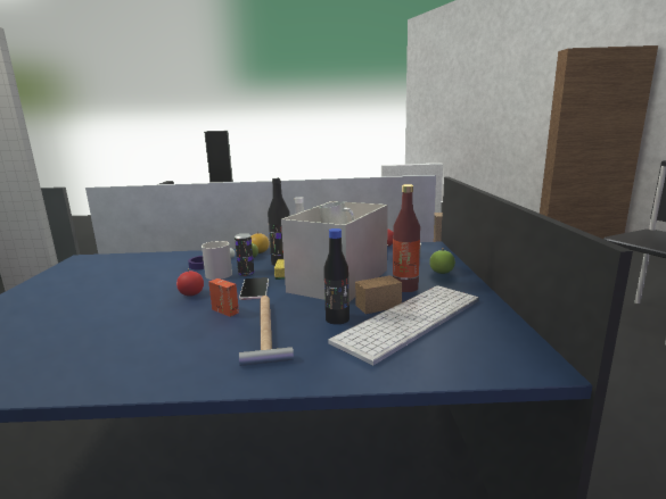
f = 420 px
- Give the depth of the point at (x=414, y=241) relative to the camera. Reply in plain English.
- Somewhere near 117.4 cm.
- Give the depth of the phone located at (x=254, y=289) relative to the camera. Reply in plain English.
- Somewhere near 124.6 cm.
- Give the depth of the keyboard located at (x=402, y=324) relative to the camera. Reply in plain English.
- Somewhere near 98.4 cm.
